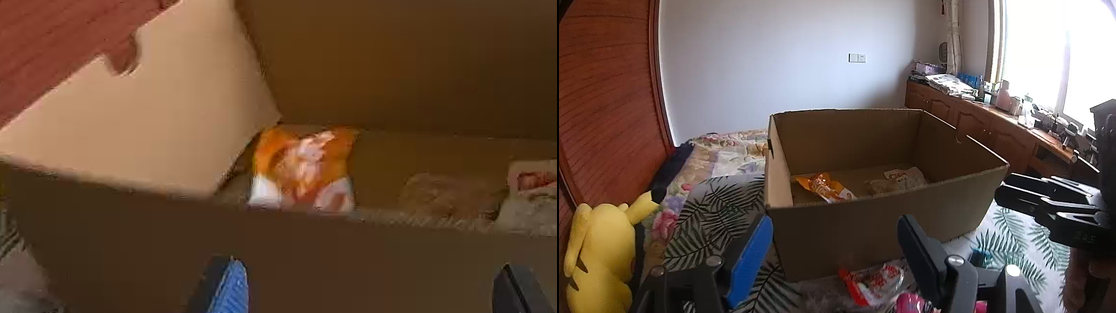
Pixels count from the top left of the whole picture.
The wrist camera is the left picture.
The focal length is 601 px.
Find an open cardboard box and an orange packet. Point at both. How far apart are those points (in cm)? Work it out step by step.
Open cardboard box: pixel (92, 250), depth ~ 23.1 cm
Orange packet: pixel (302, 168), depth ~ 37.9 cm
Offset across the image ~ 7.9 cm
Depth offset = 37.9 - 23.1 = 14.8 cm
Straight-line distance = sqrt(offset across the image**2 + depth offset**2) = sqrt(7.9**2 + 14.8**2) = 16.8 cm
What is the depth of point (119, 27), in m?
1.18
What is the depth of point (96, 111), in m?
0.31
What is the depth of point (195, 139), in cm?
37.9
